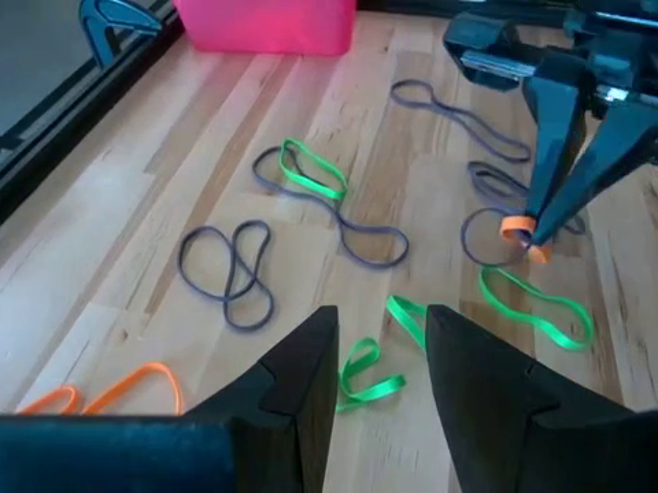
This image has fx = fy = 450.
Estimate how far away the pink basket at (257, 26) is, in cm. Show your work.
Real span: about 16.7 cm
Edge pixels: (185, 27), (352, 27)
Apparent span = 352 - 185 = 167 px
Distance from the camera = focal length * real span / apparent span = 450 * 16.7 / 167 = 45.0 cm
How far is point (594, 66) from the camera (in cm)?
20.7
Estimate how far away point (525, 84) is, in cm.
22.3
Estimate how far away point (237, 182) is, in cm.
33.6
